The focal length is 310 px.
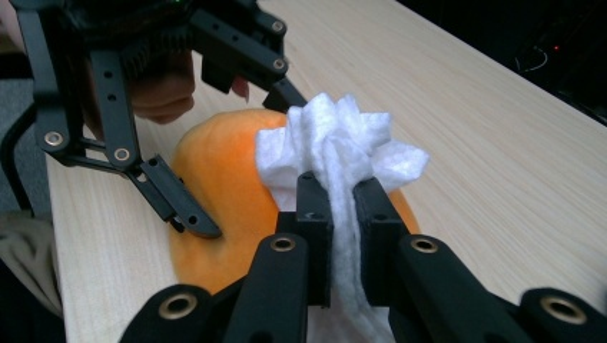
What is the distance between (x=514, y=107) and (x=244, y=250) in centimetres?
43.5

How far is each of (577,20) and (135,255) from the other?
1.91 m

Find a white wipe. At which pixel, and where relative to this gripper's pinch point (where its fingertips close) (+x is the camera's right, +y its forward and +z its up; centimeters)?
(337, 146), offset (0.1, -1.8, 1.4)

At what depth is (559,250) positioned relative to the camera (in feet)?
0.84

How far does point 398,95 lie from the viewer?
384 mm

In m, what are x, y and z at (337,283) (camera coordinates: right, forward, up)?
(0.009, 0.080, -0.029)

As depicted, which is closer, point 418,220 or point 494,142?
point 418,220

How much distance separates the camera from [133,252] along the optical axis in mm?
201

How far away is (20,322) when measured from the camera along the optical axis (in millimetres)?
238

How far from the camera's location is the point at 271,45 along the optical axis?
0.533 ft

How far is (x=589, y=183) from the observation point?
12.68 inches

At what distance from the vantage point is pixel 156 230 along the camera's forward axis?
8.42 inches

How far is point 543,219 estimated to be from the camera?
27.7cm

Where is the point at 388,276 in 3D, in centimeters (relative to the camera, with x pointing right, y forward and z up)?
(2.1, 7.5, -2.6)

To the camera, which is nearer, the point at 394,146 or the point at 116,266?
the point at 394,146

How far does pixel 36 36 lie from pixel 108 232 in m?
0.13

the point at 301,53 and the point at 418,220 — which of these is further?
the point at 301,53

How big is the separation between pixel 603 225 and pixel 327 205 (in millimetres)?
338
